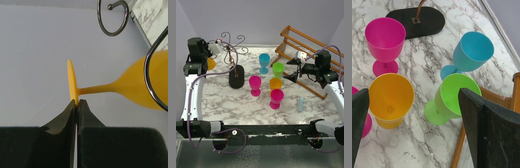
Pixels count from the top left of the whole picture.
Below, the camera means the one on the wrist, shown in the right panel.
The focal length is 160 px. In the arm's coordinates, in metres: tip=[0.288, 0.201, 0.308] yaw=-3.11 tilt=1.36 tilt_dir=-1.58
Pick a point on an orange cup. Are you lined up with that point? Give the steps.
Orange cup: pixel (391, 95)
Spot straight below the gripper: (400, 119)
Error right in the image ≈ -0.017 m
Error up in the image ≈ 0.062 m
Image right, in the arm's axes = (cos(yaw), sin(yaw)) = (cos(-3.11), sin(-3.11)) = (-1.000, -0.032)
Image up, in the arm's axes = (-sin(yaw), cos(yaw)) = (0.032, -1.000)
Move = error right × image right + error up × image up = -0.017 × (-1.000, -0.032) + 0.062 × (0.032, -1.000) = (0.019, -0.061) m
Target = tip + move = (0.288, 0.201) + (0.019, -0.061) = (0.307, 0.140) m
Length of the move = √(0.019² + (-0.061)²) = 0.064 m
Lined up (within 0.02 m)? 0.064 ≥ 0.02, so no
